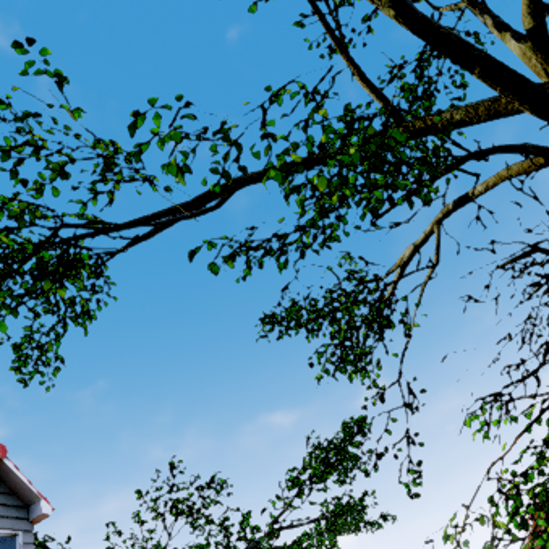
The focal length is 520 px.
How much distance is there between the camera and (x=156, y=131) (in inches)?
193

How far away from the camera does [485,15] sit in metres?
7.66

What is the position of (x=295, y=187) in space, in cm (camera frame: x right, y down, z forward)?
(29, -88, 575)

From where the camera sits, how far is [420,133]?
7531 mm

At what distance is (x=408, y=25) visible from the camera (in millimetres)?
4050

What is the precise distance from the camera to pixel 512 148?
6.99 metres

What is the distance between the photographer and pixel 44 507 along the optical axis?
10.9 meters

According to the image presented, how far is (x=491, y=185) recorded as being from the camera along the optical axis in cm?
803

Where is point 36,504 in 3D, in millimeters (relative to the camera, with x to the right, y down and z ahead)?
(-4704, 4753, 10913)

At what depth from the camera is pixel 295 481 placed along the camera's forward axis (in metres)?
17.8

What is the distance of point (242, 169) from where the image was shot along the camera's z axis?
5.84 metres

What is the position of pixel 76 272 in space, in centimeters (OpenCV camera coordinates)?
(-345, 9, 1034)
